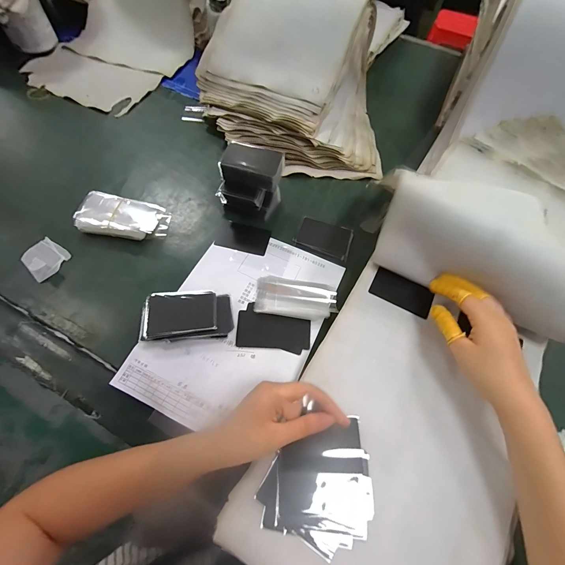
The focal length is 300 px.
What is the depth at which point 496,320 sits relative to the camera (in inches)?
12.63

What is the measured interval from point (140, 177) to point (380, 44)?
69.1 centimetres

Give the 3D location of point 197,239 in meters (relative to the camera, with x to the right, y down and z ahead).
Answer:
(-0.138, -0.069, 0.478)

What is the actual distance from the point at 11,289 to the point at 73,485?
0.29 m

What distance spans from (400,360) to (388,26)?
89.4 centimetres

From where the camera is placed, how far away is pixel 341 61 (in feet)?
1.82

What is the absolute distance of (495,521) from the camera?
0.29 m

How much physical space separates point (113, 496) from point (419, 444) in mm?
318

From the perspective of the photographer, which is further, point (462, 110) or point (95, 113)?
point (95, 113)

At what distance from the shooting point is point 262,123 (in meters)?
0.56

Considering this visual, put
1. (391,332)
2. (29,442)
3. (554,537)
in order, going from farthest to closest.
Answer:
(29,442) → (391,332) → (554,537)

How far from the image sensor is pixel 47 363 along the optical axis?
1.266 ft

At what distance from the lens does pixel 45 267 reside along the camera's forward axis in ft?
1.39

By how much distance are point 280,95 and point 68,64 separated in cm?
57.2

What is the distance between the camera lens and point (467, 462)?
1.037 feet

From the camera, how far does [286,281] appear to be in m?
0.45

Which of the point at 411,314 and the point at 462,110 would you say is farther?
the point at 462,110

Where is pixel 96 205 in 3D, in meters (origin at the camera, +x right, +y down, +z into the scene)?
(-0.290, -0.119, 0.461)

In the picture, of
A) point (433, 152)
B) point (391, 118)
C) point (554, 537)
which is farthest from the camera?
point (391, 118)

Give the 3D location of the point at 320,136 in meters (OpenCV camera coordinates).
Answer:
(0.072, -0.278, 0.564)

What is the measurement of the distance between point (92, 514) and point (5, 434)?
1032mm

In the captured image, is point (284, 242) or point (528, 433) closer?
point (528, 433)

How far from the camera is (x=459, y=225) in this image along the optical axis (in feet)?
1.09
